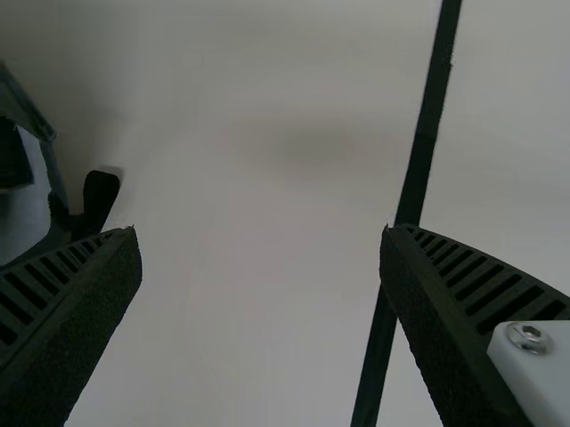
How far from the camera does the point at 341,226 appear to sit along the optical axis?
0.30 m

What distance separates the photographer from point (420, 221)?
11.32 inches

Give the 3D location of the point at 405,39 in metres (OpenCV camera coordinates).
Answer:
(0.113, -0.164, 0.328)

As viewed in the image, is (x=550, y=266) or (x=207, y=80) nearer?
(x=550, y=266)

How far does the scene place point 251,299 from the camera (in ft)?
0.98

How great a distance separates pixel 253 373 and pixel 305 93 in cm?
25.4

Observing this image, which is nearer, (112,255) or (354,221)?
(112,255)

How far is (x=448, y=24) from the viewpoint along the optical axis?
12.73 inches

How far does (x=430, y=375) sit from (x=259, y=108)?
0.30 m

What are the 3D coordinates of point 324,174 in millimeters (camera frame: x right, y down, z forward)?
(35, -34, 313)

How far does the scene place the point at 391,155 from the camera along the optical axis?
30.5 centimetres

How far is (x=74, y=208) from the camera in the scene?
0.35 meters

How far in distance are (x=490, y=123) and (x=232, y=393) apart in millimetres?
313

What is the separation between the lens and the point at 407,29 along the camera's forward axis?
12.98 inches

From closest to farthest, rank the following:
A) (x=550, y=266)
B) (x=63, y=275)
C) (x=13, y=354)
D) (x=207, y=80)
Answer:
(x=13, y=354) → (x=63, y=275) → (x=550, y=266) → (x=207, y=80)

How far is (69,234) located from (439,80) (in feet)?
1.24

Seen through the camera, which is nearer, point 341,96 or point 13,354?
point 13,354

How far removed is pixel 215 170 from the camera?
0.33 meters

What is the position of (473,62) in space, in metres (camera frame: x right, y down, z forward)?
(0.168, -0.135, 0.310)

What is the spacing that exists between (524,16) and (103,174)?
0.42 meters

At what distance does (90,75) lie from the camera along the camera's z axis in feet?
1.29

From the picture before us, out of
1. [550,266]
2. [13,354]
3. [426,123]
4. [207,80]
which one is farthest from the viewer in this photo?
[207,80]

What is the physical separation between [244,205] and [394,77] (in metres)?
0.18
